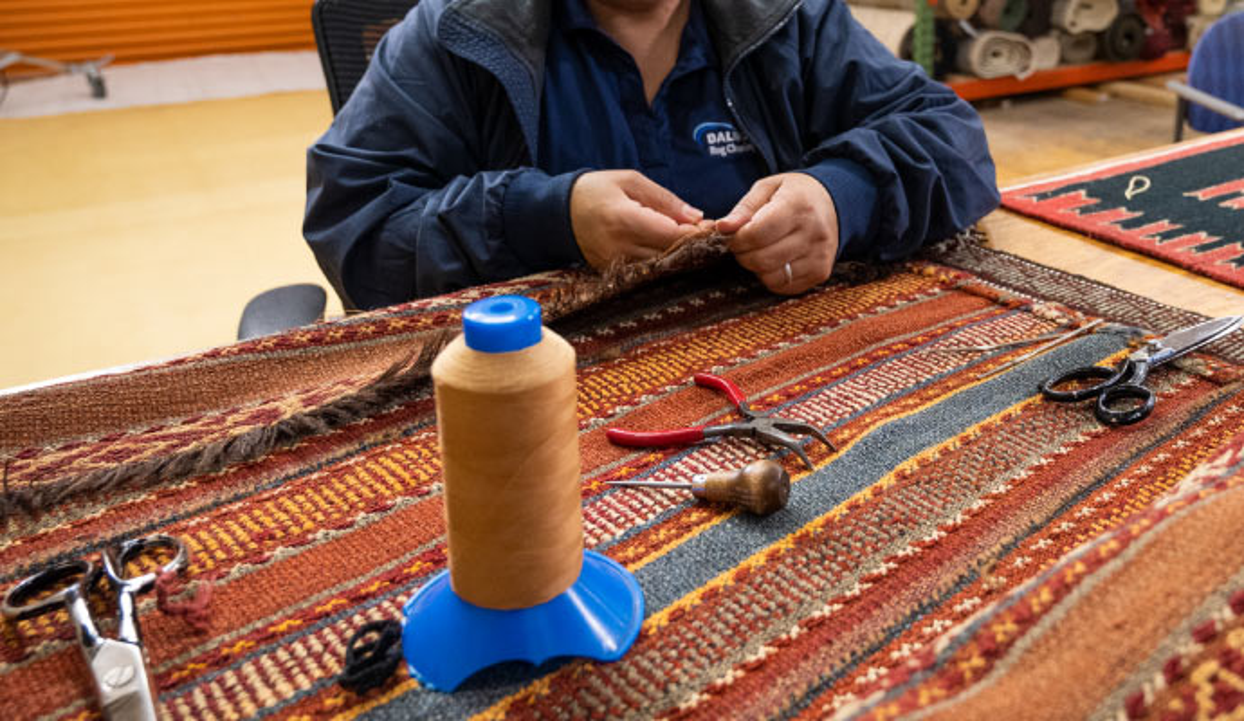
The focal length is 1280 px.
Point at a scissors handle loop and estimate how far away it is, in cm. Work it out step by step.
Location: (1084, 375)
Endpoints: (1041, 393), (1131, 368)
Apparent span = sqrt((1131 - 1041)**2 + (393 - 368)**2) = 93 px
Real span ~ 6.9 cm
Depth = focal length * real span / apparent span = 1280 * 6.9 / 93 = 95.0 cm
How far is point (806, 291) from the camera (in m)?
1.15
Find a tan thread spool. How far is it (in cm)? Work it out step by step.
Location: (509, 469)
Endpoints: (505, 354), (516, 606)
Apparent span = sqrt((516 - 505)**2 + (606 - 354)**2) = 252 px
Real span ~ 12.4 cm
Depth = focal length * real span / apparent span = 1280 * 12.4 / 252 = 63.0 cm
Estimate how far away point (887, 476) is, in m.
0.84
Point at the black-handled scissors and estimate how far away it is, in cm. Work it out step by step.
Location: (1133, 374)
Endpoints: (1050, 399), (1243, 318)
Apparent span = sqrt((1243 - 1050)**2 + (399 - 318)**2) = 209 px
Real span ~ 15.2 cm
Depth = focal length * real span / apparent span = 1280 * 15.2 / 209 = 93.1 cm
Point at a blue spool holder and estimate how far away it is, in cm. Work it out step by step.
Location: (532, 628)
Endpoints: (514, 296), (518, 660)
Apparent span = sqrt((518 - 514)**2 + (660 - 296)**2) = 364 px
Real span ~ 19.5 cm
Depth = focal length * real span / apparent span = 1280 * 19.5 / 364 = 68.6 cm
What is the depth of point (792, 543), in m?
0.78
